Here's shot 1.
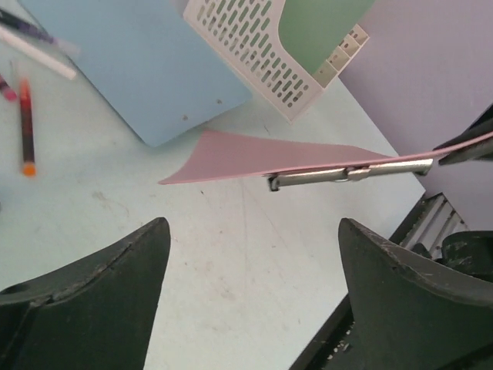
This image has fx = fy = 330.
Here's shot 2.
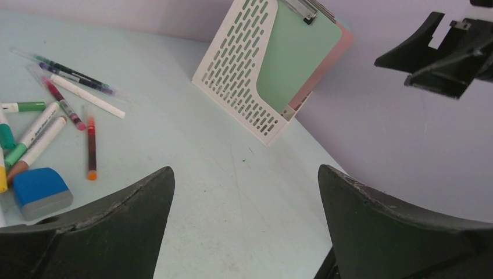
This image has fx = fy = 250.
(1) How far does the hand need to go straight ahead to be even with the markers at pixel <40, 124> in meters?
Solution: That'd be 0.148 metres.
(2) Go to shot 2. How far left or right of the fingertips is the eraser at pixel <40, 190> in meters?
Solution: About 0.226 metres to the left, I think.
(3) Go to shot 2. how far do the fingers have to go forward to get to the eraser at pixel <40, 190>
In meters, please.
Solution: Approx. 0.050 metres.
